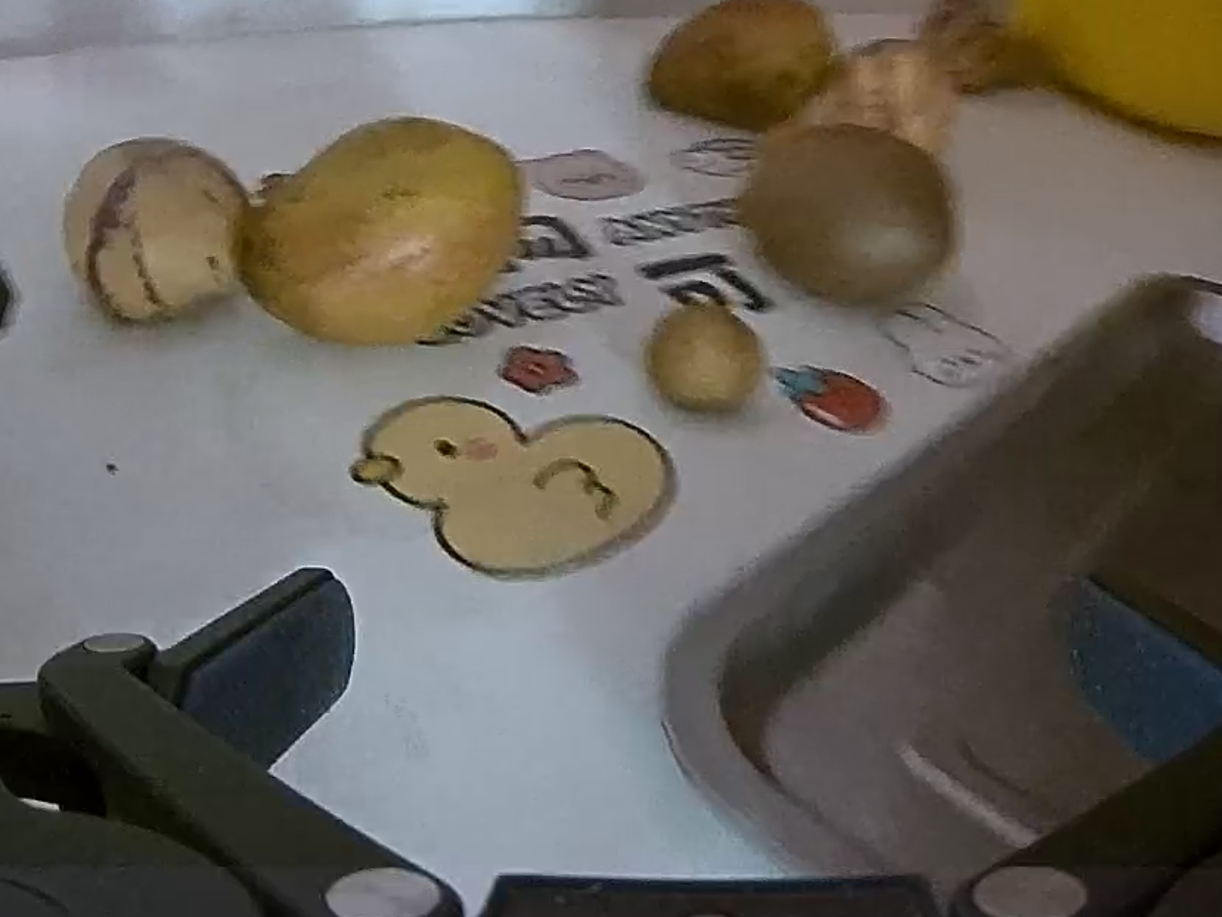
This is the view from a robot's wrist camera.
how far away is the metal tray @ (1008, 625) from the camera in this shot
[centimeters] 24
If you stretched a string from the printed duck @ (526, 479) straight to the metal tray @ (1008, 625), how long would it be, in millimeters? 114
